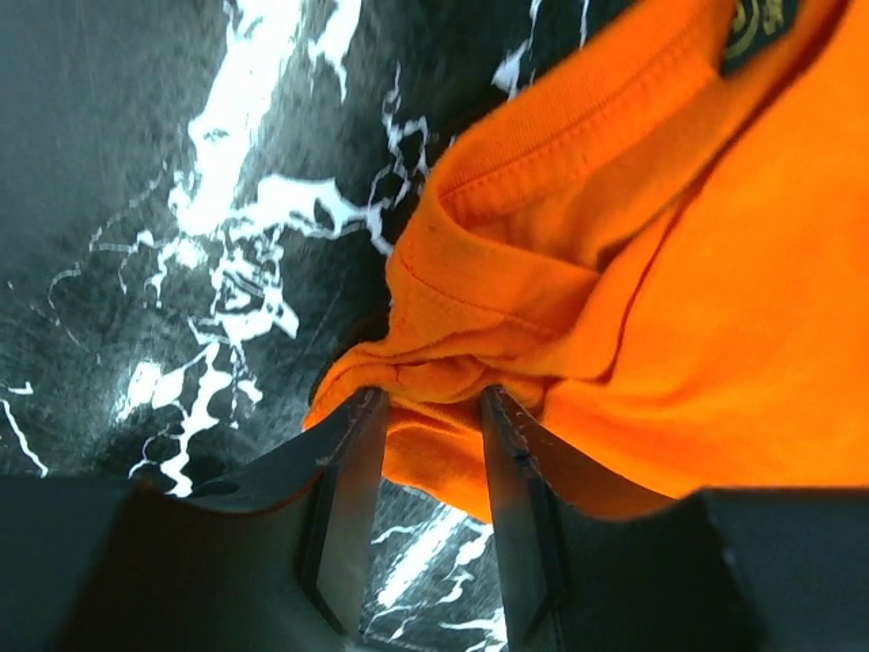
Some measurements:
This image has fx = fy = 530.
<question>If you had to point to where the orange cloth at x=634, y=250 isn't, would you point left or right of centre?</question>
<answer>Left.</answer>
<question>To push the orange cloth at x=634, y=250 aside, should the gripper travel along the right or left part of the frame?</question>
<answer>Right.</answer>
<question>If the gripper visits the small dark tag at x=774, y=21 and then comes home, is the outward part of the trip rightward as seen from the wrist camera?</question>
<answer>Yes.</answer>
